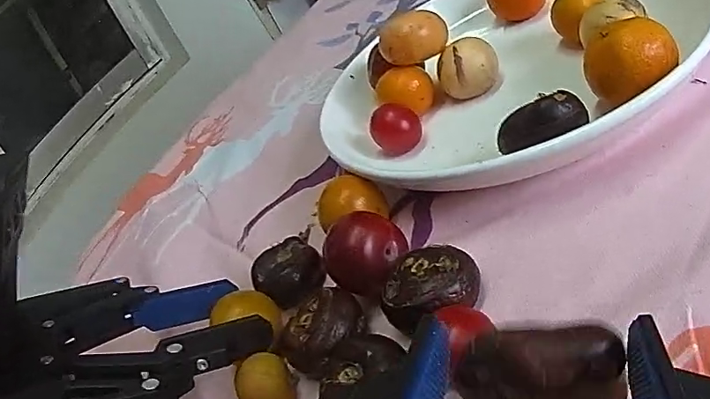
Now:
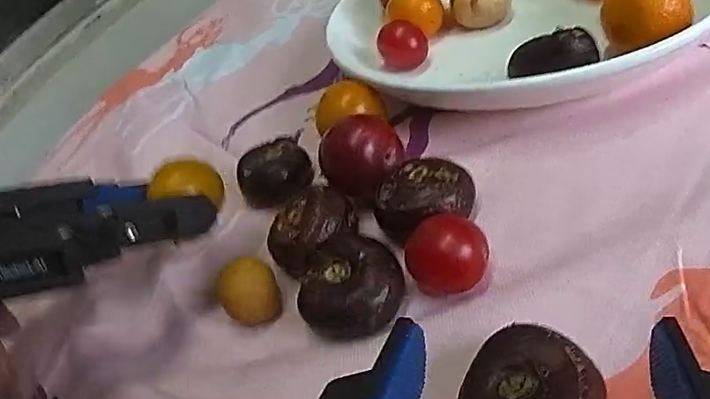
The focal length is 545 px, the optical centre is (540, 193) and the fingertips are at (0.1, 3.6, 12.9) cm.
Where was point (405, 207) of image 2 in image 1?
[410, 303]
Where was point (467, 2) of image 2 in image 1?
[452, 74]
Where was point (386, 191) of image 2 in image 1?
[391, 288]
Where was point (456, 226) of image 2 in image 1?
[463, 316]
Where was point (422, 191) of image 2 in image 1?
[426, 284]
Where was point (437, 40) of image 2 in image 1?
[431, 116]
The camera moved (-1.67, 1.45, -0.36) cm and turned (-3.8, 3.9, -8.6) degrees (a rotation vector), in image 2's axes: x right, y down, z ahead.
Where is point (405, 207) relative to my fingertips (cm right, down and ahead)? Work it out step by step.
Match in image 1: (410, 303)
Lens distortion: small
Without the rotation = (410, 303) rotated by (3.8, -3.9, 8.6) degrees = (359, 244)
Shift in x = 359 - 405 = -46 px
Pixels from centre = 359 - 540 = -181 px
Depth = (focal length * move right - pixels from centre * move ahead) / shift = (545 * (-1.67) - (-181) * (-0.36)) / (-46) = (-910.15 - 65.16) / (-46) = -975.31 / (-46) = 21.2 cm
Right of the camera: about -5.4 cm
Down from the camera: about 0.5 cm
Offset = (right, down, depth) - fingertips = (-5.4, 0.5, 21.2) - (0.1, 3.6, 12.9) = (-5.5, -3.1, 8.3) cm
Between the fingers? no
